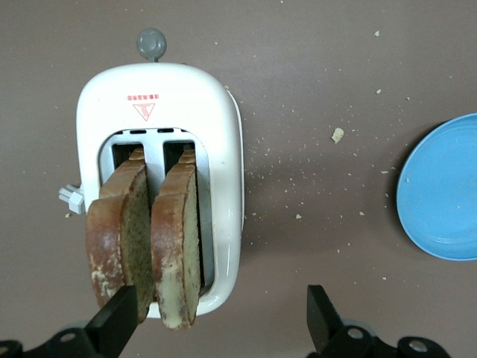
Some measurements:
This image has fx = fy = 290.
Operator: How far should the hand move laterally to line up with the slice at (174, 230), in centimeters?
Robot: 2.8 centimeters to the left
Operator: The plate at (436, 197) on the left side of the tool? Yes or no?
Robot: no
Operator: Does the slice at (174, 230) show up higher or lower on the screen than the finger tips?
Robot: higher
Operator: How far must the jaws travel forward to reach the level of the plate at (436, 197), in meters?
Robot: 0.231 meters
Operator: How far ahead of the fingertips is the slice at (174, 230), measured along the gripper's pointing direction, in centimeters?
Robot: 0.5 centimeters
